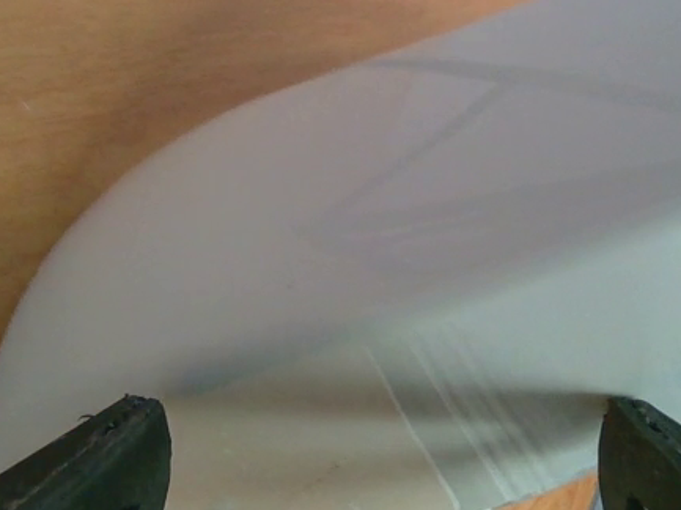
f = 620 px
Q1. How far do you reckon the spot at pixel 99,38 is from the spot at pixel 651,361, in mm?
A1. 188 mm

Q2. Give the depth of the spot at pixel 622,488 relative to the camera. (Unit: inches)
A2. 3.4 in

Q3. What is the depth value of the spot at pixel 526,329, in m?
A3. 0.091 m

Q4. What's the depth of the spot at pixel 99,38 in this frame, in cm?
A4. 20.2 cm

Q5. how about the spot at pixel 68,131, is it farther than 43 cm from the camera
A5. no

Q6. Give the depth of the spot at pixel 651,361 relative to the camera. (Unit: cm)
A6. 9.4 cm

